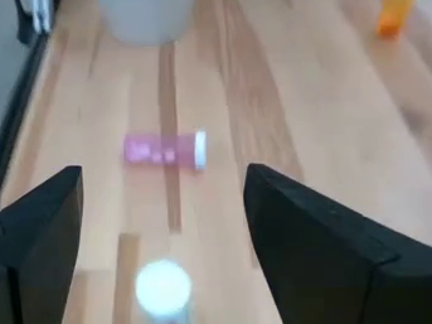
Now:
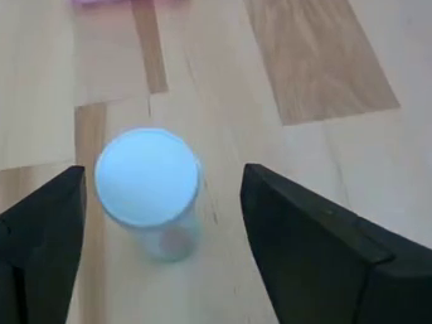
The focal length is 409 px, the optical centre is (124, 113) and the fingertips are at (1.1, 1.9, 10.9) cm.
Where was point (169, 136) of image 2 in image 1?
[179, 269]
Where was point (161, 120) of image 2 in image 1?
[175, 255]
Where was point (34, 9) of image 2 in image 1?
[98, 159]
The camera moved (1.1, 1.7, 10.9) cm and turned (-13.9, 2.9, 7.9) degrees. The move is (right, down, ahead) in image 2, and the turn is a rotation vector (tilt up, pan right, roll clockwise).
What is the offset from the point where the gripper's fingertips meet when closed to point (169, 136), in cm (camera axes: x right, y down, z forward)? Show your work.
Same point in image 1: (179, 269)
Lens distortion: small
With the camera's turn undone = (179, 269) rotated by (13.9, -2.9, -7.9) degrees = (168, 156)
Disparity in y = 156 - 136 = 20 px
Pixels from centre = 156 - 113 = 43 px
Depth = (focal length × move down - pixels from centre × move ahead) / disparity = (409 × 1.7 - 43 × 10.9) / 20 = (695.3 - 468.7) / 20 = 226.6 / 20 = 11.3 cm
Right of the camera = (x - centre x) × depth / focal length = (169 - 124) × 11.3 / 409 = 1.2 cm
Down from the camera = (y - centre y) × depth / focal length = (136 - 113) × 11.3 / 409 = 0.6 cm
From the fingertips = (right, down, depth) - fingertips = (1.2, 0.6, 11.3) - (1.1, 1.9, 10.9) = (0.1, -1.3, 0.4) cm
Is that point where the fingertips would close? maybe
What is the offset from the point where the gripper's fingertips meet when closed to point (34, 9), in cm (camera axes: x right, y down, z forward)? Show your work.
Same point in image 1: (98, 159)
Lens distortion: small
With the camera's turn undone = (98, 159) rotated by (13.9, -2.9, -7.9) degrees = (77, 64)
Disparity in y = 64 - 9 = 55 px
Pixels from centre = 64 - 113 = -49 px
Depth = (focal length × move down - pixels from centre × move ahead) / disparity = (409 × 1.7 - (-49) × 10.9) / 55 = (695.3 - (-534.1)) / 55 = 1229.4 / 55 = 22.4 cm
Right of the camera = (x - centre x) × depth / focal length = (34 - 124) × 22.4 / 409 = -4.9 cm
Down from the camera = (y - centre y) × depth / focal length = (9 - 113) × 22.4 / 409 = -5.7 cm
From the fingertips = (right, down, depth) - fingertips = (-4.9, -5.7, 22.4) - (1.1, 1.9, 10.9) = (-6.0, -7.6, 11.5) cm
Is that point where the fingertips would close? no
